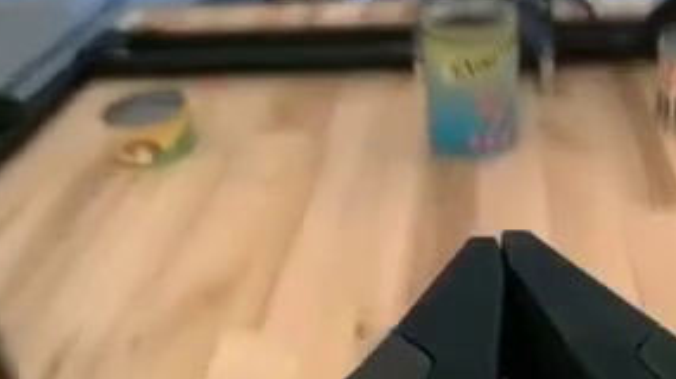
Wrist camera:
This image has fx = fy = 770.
i need the depth for the spot at (32, 283)
Roughly is fine.
48 cm.
Depth of the spot at (314, 183) from the viewer? Roughly is fine.
53 cm.
Let me know the depth of the spot at (198, 121). Roughly is fine.
64 cm.
What is the distance between the camera and the spot at (617, 212)? Roughly is fine.
46 cm.
The spot at (608, 155) closer than 100 cm to the lens?
Yes.
From the camera's point of view, is the spot at (65, 36) more than 500 cm away?
No.
Could you tell me how far apart the spot at (32, 283) and the spot at (617, 212) really are? Roughly is fine.
36 cm.
What's the depth of the spot at (451, 278) in this frame? Roughly is fine.
9 cm.
